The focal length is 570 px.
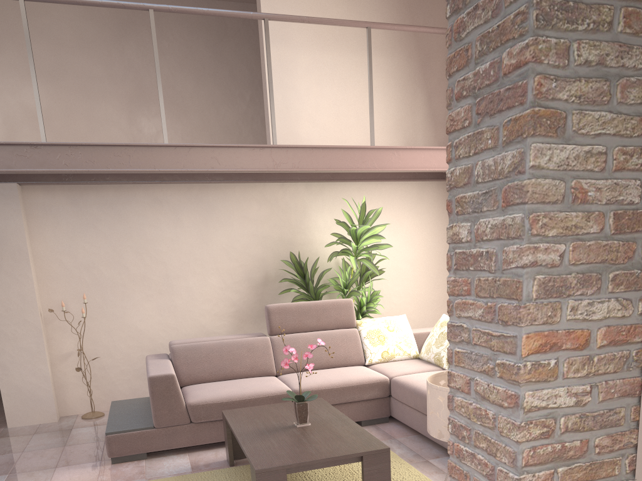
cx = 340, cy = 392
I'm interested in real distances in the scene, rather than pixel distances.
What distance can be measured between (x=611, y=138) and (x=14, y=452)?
4374 millimetres

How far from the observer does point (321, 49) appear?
543 cm

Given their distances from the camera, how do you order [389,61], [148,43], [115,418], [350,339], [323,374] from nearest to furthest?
[115,418]
[323,374]
[350,339]
[389,61]
[148,43]

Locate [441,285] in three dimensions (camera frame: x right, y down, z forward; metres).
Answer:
(1.12, -1.17, 6.25)

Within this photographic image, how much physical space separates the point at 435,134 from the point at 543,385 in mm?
5198

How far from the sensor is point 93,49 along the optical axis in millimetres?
6280

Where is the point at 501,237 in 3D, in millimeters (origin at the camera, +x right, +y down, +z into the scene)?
(429, -411, 1509)

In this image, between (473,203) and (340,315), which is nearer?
(473,203)

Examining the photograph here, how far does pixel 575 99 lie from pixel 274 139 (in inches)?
148

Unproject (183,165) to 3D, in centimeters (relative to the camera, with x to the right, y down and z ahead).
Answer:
(-124, -180, 451)

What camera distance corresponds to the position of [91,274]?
5.09 metres

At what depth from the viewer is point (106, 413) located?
5.28 metres

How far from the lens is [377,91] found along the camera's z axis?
568 centimetres

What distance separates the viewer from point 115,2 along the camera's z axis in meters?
4.13

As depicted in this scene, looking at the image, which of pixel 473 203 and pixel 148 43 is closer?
pixel 473 203

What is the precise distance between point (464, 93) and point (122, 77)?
6.22 metres

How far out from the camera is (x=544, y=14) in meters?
1.32

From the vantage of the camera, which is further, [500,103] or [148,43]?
[148,43]

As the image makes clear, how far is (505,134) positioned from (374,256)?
4.31 metres

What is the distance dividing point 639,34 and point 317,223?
14.5ft

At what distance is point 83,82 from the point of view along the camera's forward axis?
631cm

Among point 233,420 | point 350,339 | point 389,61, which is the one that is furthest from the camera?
point 389,61

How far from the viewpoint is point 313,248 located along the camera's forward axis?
5697mm
